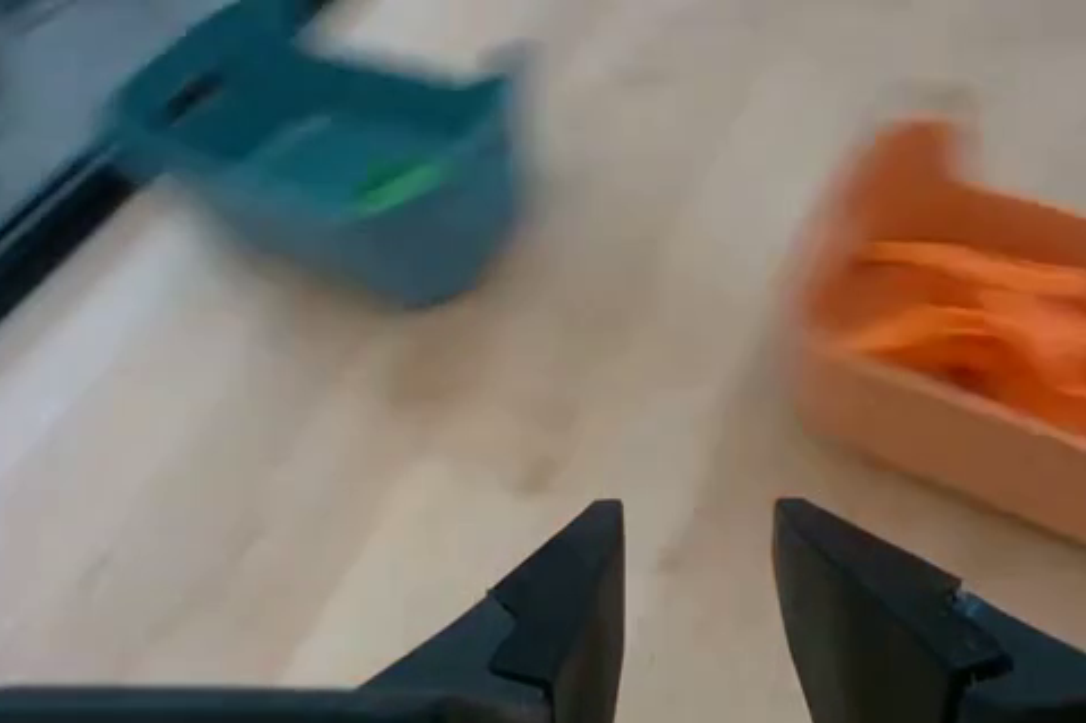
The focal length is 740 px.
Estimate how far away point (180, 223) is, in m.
0.324
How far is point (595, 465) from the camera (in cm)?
24.2
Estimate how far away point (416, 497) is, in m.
0.241
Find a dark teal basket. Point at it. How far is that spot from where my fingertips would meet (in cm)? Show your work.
Where the fingertips would meet: at (695, 543), depth ≈ 11.0 cm
Dark teal basket: at (345, 159), depth ≈ 33.1 cm
Ahead = object depth - fingertip depth = 33.1 - 11.0 = 22.1 cm
Right of the fingertips ≈ -13.8 cm
Down from the fingertips ≈ -13.5 cm
Straight-line distance = √(ahead² + right² + down²) = √(22.1² + (-13.8)² + (-13.5)²) = 29.3 cm
